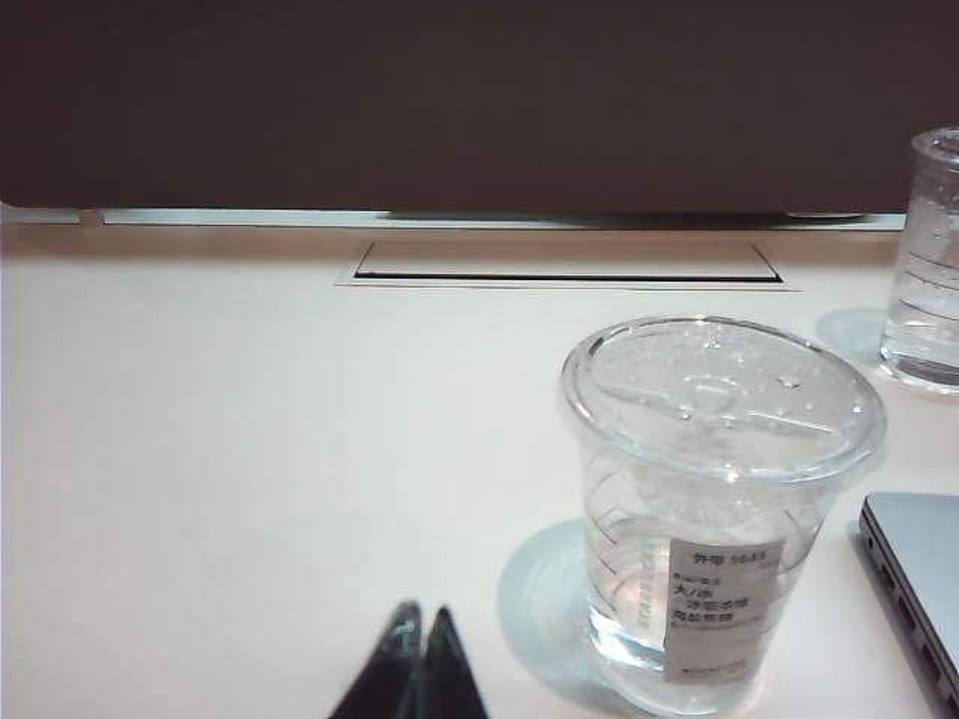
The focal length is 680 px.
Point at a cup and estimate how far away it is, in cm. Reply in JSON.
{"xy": [724, 430], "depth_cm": 19.4}
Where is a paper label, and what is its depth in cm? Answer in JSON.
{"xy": [721, 583], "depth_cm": 20.4}
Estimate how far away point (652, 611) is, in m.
0.220
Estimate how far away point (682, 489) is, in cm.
18.9
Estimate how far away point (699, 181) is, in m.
0.689
